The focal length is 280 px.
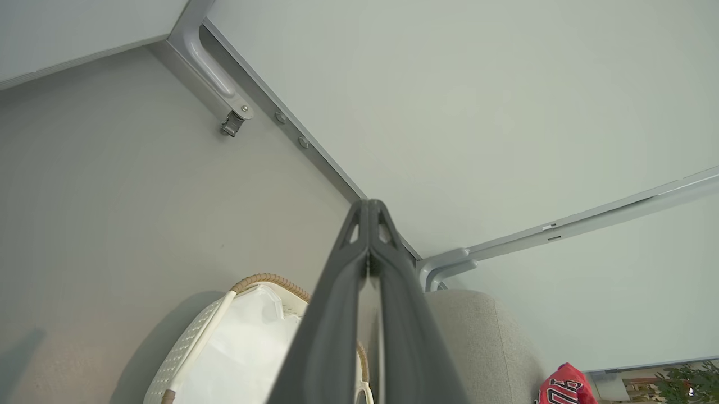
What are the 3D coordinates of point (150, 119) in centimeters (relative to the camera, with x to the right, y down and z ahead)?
(-38.8, -13.8, 49.6)

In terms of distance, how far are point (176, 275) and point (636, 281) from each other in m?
1.242

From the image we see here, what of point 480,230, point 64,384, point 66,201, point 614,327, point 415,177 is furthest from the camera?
point 614,327

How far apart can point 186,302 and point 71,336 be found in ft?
0.461

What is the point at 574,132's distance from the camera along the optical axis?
1.945ft

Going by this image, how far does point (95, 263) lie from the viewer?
363 millimetres

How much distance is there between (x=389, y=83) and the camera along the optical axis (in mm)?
608

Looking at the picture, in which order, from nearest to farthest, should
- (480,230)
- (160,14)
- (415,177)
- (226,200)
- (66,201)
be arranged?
1. (66,201)
2. (160,14)
3. (226,200)
4. (415,177)
5. (480,230)

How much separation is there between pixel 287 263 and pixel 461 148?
491 millimetres

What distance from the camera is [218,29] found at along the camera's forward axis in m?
0.603

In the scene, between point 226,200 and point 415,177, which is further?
point 415,177

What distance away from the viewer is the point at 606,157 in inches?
24.17

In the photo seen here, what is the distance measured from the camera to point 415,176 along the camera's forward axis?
0.748 m

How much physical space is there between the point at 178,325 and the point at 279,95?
0.526 meters

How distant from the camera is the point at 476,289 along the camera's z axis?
1.008 m

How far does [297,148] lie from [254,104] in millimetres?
160

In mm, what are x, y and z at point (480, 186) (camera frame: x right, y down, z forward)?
(319, -18, 730)

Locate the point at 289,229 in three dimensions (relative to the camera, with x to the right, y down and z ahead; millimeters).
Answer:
(-169, 85, 652)

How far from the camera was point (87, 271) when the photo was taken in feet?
1.160

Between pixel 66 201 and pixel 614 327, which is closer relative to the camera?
pixel 66 201

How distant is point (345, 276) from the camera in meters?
0.072

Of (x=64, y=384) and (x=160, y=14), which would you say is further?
(x=160, y=14)

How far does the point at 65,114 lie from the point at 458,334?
80.4cm
